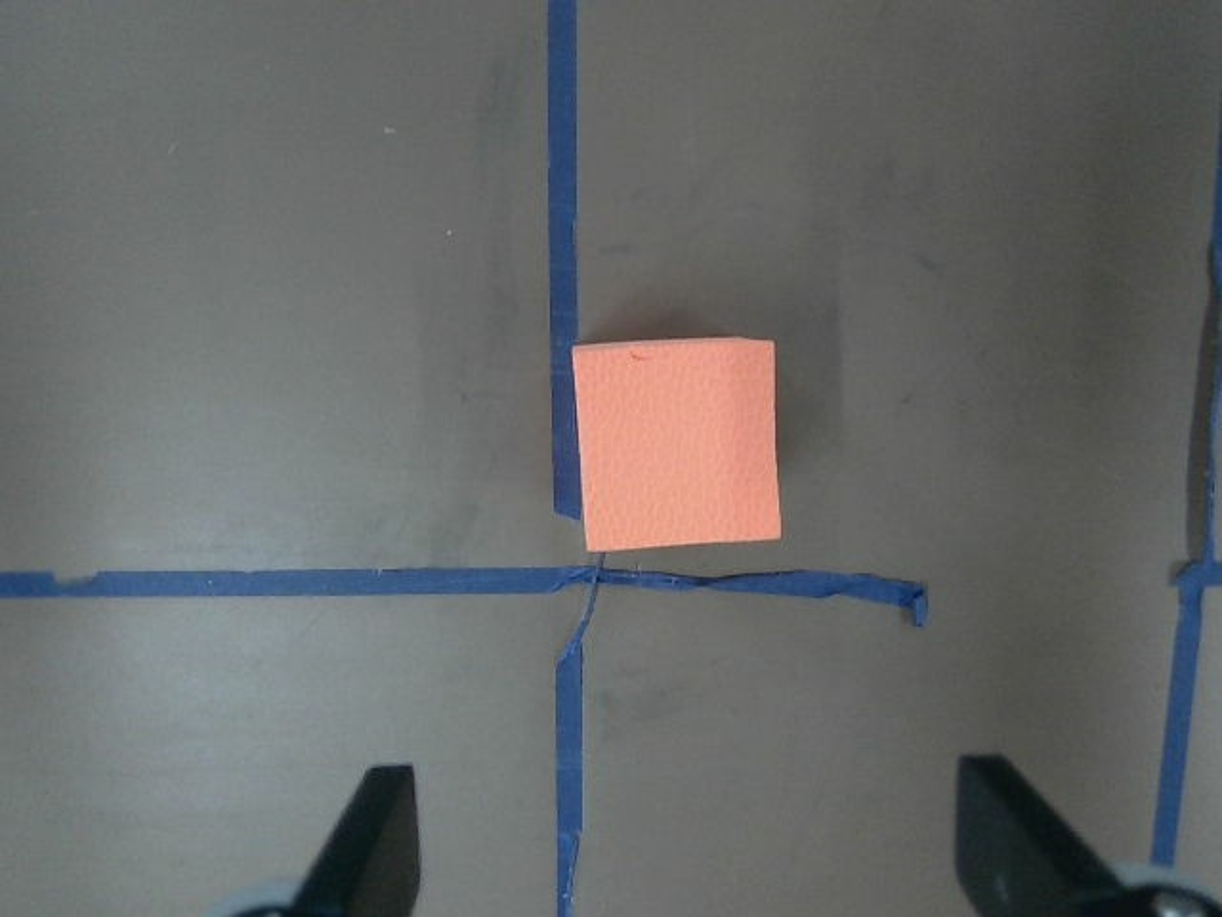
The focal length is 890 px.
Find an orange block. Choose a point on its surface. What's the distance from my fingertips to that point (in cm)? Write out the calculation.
Where the fingertips would meet: at (680, 778), depth ≈ 16.0 cm
Orange block: at (676, 415), depth ≈ 26.0 cm
Forward = object depth − fingertip depth = 26.0 − 16.0 = 10.0 cm
Right of the fingertips ≈ 0.6 cm
Down from the fingertips ≈ -7.0 cm
Straight-line distance = √(forward² + right² + down²) = √(10.0² + 0.6² + (-7.0)²) = 12.2 cm
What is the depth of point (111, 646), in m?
0.332
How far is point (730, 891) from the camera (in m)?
0.355
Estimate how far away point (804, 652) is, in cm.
33.9
